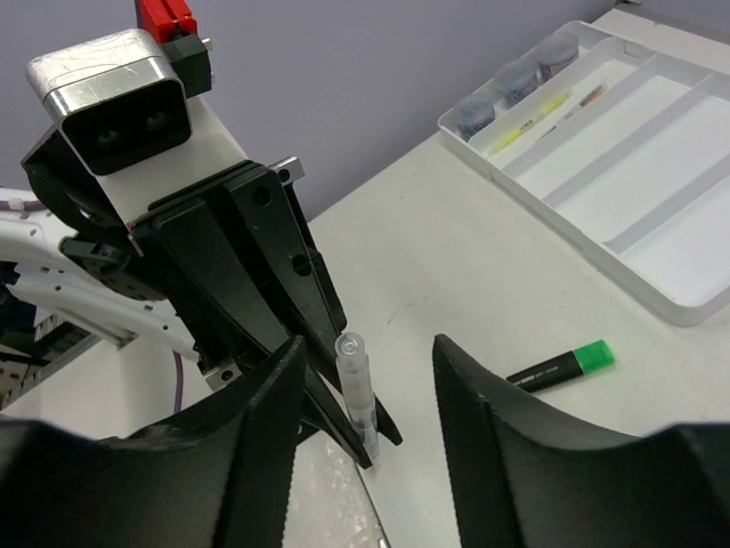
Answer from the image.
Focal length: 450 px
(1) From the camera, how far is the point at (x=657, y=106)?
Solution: around 0.580 metres
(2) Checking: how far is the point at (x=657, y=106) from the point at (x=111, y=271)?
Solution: around 0.654 metres
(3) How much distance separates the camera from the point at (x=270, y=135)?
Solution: around 0.684 metres
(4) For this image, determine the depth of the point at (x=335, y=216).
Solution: around 0.739 metres
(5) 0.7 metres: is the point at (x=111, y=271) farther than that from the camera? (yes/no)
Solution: no
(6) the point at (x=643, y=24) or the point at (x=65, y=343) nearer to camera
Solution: the point at (x=643, y=24)
